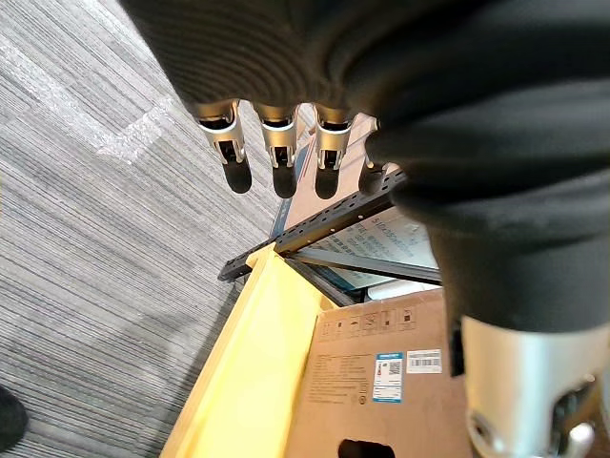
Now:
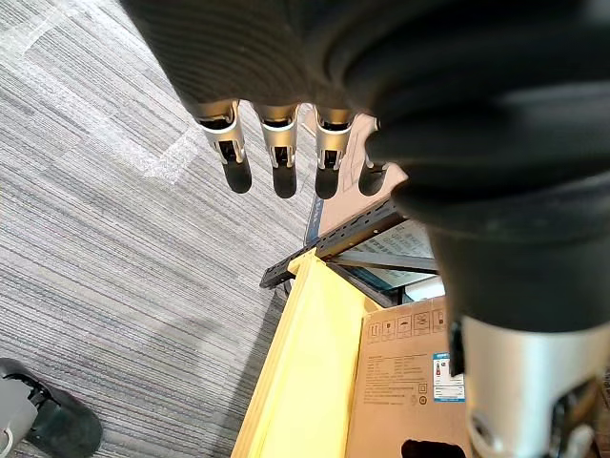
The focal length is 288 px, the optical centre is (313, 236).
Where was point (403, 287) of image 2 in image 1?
[366, 289]
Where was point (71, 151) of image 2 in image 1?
[18, 119]
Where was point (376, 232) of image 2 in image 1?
[332, 230]
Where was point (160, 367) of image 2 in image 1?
[99, 357]
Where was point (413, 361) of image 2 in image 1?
[358, 360]
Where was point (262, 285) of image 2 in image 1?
[220, 278]
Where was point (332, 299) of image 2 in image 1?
[287, 295]
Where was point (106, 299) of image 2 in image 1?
[42, 281]
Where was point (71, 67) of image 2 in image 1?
[27, 30]
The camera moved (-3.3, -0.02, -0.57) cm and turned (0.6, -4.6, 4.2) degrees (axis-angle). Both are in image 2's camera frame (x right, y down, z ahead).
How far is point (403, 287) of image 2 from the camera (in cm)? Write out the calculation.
Match in image 1: (366, 289)
Lens distortion: small
Corrected for the turn = (366, 289) rotated by (-0.6, 4.6, -4.2) degrees = (394, 288)
Disparity in x = 394 - 403 = -9 px, too small to triangulate
Estimated depth ≈ 87.8 cm
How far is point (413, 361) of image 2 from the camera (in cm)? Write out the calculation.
Match in image 1: (358, 360)
Lens distortion: small
Corrected for the turn = (358, 360) rotated by (-0.6, 4.6, -4.2) degrees = (392, 361)
Disparity in x = 392 - 413 = -21 px
Pixels from centre = 392 - 313 = 79 px
Depth = (focal length · move right - pixels from centre · move ahead) / disparity = (288 · (-3.3) - 79 · (-0.57)) / (-21) = (-950.4 - (-45.03)) / (-21) = -905.37 / (-21) = 43.1 cm
